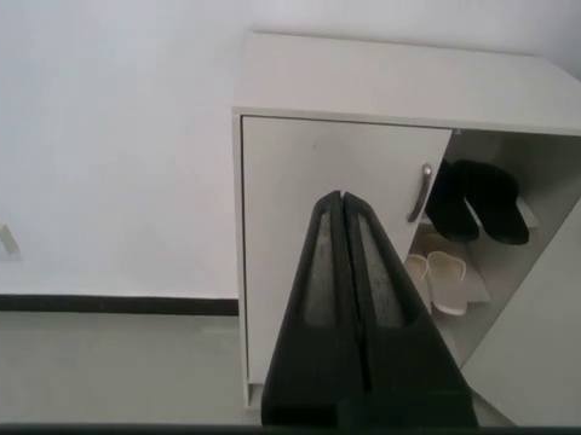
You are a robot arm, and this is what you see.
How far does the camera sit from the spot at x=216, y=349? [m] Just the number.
1.093
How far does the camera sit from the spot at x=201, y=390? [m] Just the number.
1.014
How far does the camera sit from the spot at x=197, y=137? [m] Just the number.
0.804
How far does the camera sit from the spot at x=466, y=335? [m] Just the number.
0.922
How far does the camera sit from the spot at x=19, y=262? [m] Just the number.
1.021
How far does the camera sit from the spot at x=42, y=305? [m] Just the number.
1.114
